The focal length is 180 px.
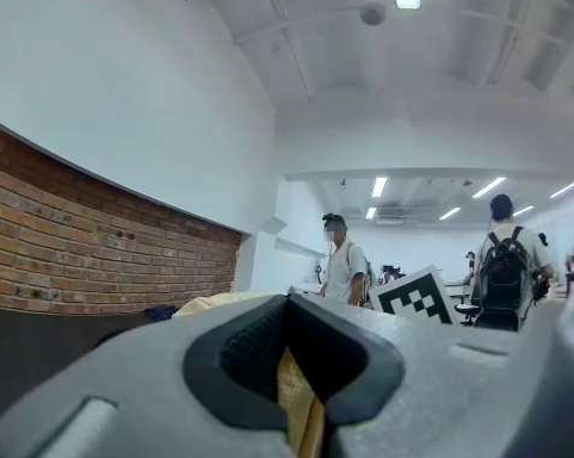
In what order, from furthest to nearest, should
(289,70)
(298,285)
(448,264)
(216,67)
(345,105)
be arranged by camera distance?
(448,264) → (298,285) → (345,105) → (289,70) → (216,67)

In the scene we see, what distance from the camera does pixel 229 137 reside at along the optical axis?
1.340m

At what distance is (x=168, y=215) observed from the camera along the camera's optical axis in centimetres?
105.2

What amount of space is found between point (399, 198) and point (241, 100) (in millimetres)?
4564

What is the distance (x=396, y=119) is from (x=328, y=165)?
92.7 centimetres

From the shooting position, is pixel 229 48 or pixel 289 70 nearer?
pixel 229 48

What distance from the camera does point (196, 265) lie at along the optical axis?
4.322 feet

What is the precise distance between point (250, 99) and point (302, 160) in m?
0.846

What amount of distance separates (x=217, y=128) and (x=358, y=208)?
15.596ft

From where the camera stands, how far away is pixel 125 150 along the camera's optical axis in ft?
2.112

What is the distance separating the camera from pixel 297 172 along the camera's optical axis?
1867 mm

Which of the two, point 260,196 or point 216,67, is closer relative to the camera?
point 216,67

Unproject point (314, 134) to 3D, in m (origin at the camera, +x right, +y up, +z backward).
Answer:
(0.314, 1.074, -1.856)

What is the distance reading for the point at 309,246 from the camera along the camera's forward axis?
373.3 cm

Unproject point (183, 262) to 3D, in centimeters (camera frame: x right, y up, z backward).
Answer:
(-74.8, -25.8, -120.0)

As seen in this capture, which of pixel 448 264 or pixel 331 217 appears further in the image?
pixel 448 264

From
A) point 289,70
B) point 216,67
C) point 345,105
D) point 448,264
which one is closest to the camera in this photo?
point 216,67

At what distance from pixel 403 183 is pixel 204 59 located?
4195 mm

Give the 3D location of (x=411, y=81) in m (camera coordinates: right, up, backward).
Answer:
(1.514, 1.738, -1.486)

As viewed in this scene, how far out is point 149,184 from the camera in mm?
802

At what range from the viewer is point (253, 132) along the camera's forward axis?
64.58 inches

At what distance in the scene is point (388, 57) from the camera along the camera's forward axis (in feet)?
4.148

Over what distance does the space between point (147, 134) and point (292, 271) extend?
3043mm
